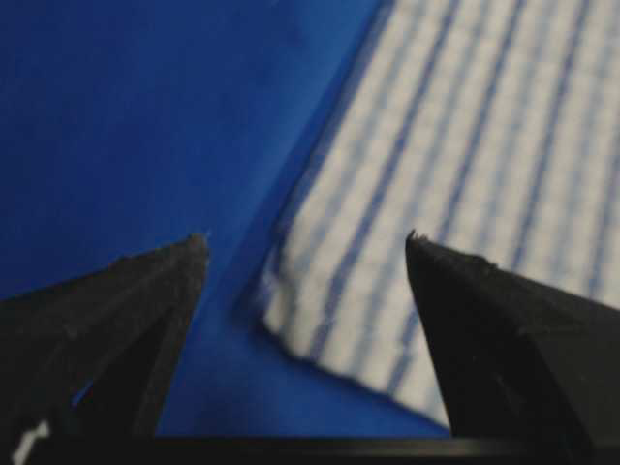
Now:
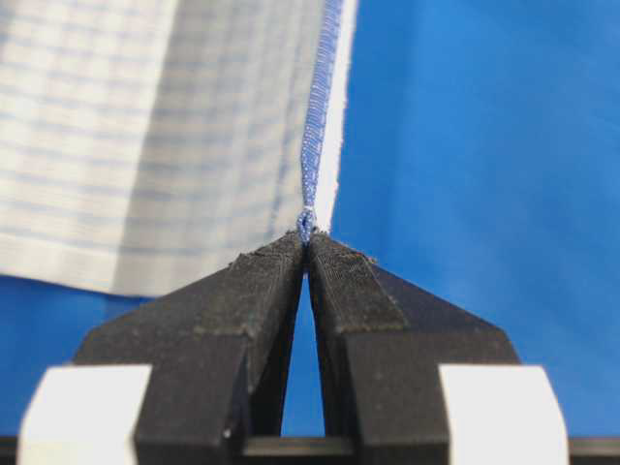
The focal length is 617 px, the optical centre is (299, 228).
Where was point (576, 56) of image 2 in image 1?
out of view
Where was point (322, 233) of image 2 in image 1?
moved
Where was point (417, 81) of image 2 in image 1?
out of view
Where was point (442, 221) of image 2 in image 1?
out of view
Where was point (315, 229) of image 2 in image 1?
moved
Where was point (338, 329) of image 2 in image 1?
on the gripper
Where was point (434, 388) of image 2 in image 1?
on the gripper
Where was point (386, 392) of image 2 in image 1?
on the gripper
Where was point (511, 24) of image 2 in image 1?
out of view
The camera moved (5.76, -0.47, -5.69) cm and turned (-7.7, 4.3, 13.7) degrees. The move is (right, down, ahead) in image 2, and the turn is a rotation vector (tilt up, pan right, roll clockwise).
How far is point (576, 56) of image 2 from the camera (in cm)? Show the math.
Same point in image 1: out of view, so can't triangulate
Estimated depth ≈ 28.5 cm
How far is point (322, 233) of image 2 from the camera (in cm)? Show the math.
Same point in image 1: it moved, so can't triangulate
Estimated depth ≈ 16.2 cm
